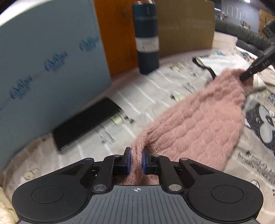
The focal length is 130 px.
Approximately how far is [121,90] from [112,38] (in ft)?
0.493

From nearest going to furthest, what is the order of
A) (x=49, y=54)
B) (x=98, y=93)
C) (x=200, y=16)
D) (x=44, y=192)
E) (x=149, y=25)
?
(x=44, y=192) < (x=49, y=54) < (x=149, y=25) < (x=98, y=93) < (x=200, y=16)

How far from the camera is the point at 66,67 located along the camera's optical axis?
0.210m

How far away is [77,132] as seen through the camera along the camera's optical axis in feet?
0.790

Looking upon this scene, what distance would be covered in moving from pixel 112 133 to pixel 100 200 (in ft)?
0.618

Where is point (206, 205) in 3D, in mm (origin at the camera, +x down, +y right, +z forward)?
(41, 32, 44)

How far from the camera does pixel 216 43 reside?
54.0 cm

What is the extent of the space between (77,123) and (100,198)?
0.233 m

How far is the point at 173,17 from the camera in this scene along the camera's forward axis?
339 millimetres

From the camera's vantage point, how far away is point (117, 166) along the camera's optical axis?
0.094 metres

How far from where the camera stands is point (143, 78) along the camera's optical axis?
0.347 m

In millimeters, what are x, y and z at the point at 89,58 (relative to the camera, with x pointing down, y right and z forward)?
(-132, -109, 247)

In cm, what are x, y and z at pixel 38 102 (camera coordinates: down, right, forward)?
(-2.9, -18.9, 18.6)

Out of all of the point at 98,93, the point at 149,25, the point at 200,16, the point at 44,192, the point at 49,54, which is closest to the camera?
the point at 44,192

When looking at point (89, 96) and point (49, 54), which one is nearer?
point (49, 54)

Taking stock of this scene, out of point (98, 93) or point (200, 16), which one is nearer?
point (98, 93)

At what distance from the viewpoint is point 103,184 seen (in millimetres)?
65

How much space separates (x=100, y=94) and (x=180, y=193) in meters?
0.308

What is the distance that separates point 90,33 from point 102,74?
0.376 feet

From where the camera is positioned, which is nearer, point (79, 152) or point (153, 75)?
point (79, 152)

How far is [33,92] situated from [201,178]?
0.264 meters

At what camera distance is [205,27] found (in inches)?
16.45

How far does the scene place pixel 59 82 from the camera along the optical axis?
211 mm
